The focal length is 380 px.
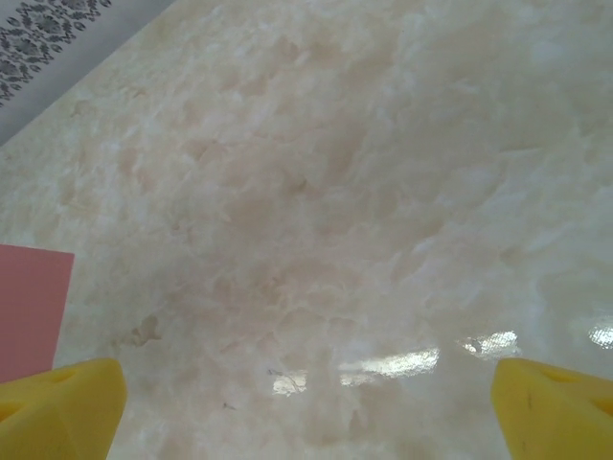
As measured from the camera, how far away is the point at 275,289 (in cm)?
30.6

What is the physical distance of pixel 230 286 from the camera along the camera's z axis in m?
0.330

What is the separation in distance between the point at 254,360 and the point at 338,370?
74 millimetres

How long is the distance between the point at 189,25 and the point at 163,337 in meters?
0.369

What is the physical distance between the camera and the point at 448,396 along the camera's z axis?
0.227 meters

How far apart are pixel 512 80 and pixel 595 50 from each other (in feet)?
0.151

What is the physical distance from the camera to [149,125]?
44.7 cm

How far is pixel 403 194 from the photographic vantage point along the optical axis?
0.892 feet

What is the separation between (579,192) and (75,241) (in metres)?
0.517

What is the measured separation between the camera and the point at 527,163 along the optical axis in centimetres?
23.6

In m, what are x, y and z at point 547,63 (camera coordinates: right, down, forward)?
(0.158, -0.112, 0.244)

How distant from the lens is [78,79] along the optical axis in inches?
23.94

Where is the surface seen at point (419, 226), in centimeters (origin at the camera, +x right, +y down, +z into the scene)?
(7.8, -0.5, 26.1)

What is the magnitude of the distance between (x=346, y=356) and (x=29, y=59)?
2.126 ft

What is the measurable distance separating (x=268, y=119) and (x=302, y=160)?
0.063 meters

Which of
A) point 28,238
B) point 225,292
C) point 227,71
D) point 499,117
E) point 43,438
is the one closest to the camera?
point 43,438

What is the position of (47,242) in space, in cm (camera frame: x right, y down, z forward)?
(-34.9, 1.2, 50.2)

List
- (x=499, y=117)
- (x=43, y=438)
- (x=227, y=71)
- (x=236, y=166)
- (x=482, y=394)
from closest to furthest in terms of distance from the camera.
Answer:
1. (x=43, y=438)
2. (x=482, y=394)
3. (x=499, y=117)
4. (x=236, y=166)
5. (x=227, y=71)

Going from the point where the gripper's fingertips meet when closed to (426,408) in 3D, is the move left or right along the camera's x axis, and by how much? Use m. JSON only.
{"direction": "right", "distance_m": 0.073}

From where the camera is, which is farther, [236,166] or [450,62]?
[236,166]

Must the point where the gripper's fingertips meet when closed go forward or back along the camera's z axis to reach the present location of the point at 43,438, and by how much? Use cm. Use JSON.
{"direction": "back", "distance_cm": 2.6}

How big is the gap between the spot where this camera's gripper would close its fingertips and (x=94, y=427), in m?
0.049

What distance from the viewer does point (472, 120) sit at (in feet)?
0.852

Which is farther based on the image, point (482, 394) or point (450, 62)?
point (450, 62)

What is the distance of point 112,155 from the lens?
0.472 metres

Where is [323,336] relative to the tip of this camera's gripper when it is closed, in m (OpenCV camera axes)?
(0.011, 0.040, 0.183)

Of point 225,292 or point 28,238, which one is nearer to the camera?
point 225,292
